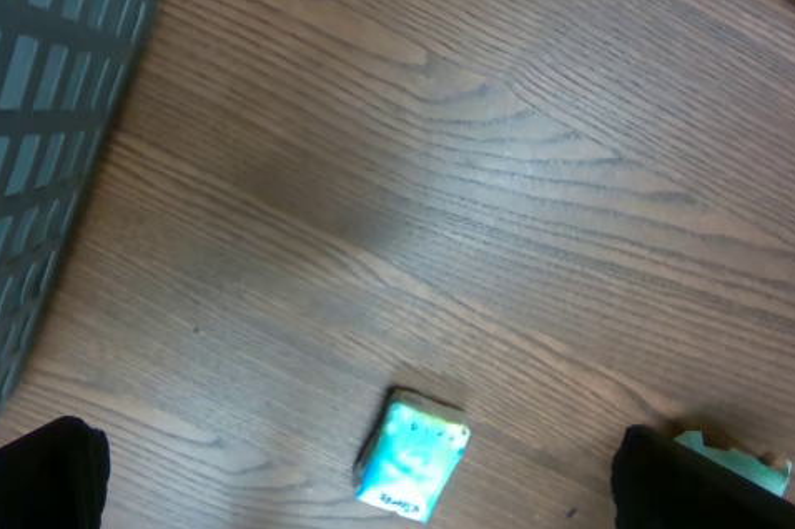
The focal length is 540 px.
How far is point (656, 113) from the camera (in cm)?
31.8
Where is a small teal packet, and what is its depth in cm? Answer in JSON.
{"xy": [413, 454], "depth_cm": 33.8}
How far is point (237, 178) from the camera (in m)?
0.329
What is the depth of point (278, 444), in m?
0.369
